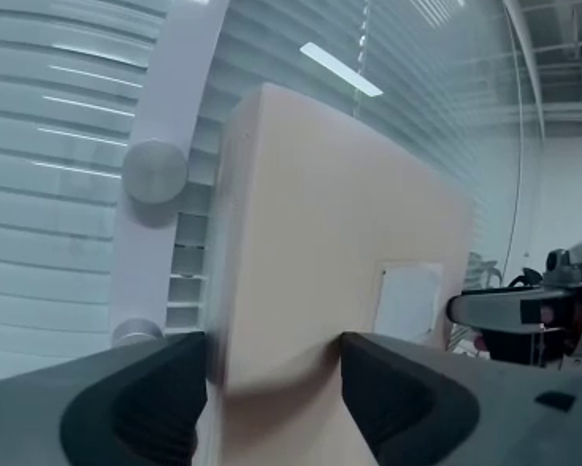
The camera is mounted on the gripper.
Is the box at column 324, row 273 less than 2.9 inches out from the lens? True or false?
false
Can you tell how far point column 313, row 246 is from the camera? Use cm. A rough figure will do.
The z-distance from the camera to point column 313, row 246 is 9 centimeters.
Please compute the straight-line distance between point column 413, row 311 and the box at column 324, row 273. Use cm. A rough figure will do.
Point column 413, row 311 and the box at column 324, row 273 sit about 7 centimeters from each other.
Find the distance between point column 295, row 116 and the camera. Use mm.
The depth of point column 295, row 116 is 82 millimeters.
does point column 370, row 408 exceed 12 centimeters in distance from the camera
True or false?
false
